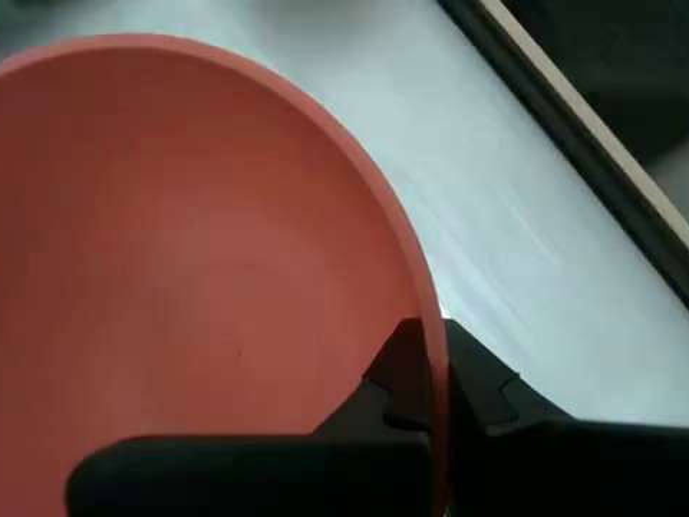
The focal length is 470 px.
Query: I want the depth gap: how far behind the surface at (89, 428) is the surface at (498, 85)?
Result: approximately 23.2 centimeters
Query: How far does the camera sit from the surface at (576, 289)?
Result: approximately 33.6 centimeters
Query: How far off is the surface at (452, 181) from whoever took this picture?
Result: approximately 36.8 centimeters
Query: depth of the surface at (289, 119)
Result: approximately 11.2 centimeters
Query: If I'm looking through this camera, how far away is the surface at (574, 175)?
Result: approximately 35.6 centimeters
